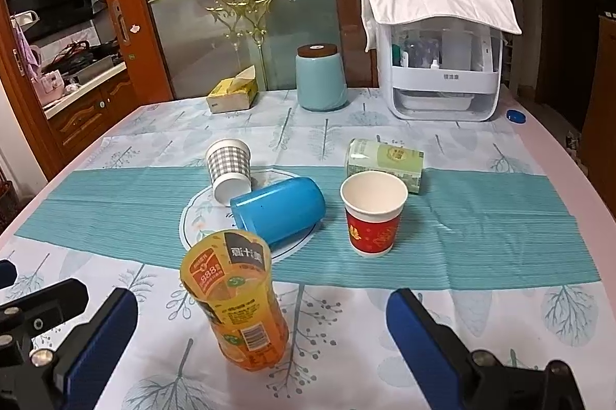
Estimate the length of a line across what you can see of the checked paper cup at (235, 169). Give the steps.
Physical size ≈ 6.0 cm
Opposite edges: (209, 176), (250, 166)
Apparent size = √((250 - 209)² + (176 - 166)²) = 42 px
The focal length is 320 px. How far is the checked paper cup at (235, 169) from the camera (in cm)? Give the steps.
Depth = focal length × physical size / apparent size = 320 × 6.0 / 42 = 45.7 cm
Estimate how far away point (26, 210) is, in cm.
57.0
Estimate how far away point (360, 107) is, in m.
0.65
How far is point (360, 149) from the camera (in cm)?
40.2
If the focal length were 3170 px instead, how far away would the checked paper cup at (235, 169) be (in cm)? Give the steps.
Depth = focal length × physical size / apparent size = 3170 × 6.0 / 42 = 452.9 cm
